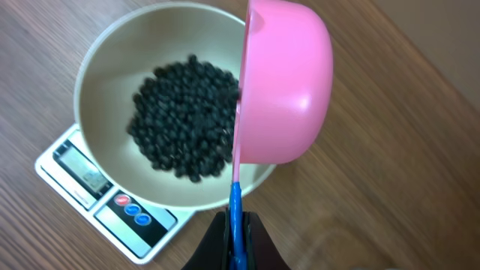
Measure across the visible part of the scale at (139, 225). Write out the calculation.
Real span ~ 15.4 cm
Edges: (54, 142), (168, 241)
Span in the image = sqrt((168 - 54)**2 + (241 - 142)**2) = 151 px
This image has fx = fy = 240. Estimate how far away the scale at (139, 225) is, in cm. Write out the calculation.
Distance = focal length * real span / span in the image = 240 * 15.4 / 151 = 24.5 cm
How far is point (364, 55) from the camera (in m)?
0.351
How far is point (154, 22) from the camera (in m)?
0.204
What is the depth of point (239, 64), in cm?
25.0
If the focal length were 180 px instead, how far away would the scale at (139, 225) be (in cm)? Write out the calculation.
Distance = focal length * real span / span in the image = 180 * 15.4 / 151 = 18.4 cm
